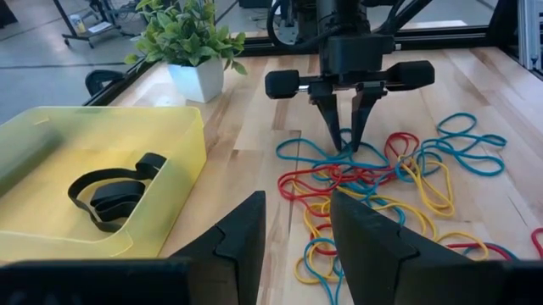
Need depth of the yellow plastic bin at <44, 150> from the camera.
38.1 cm
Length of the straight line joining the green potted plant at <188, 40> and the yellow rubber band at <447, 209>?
36.6 cm
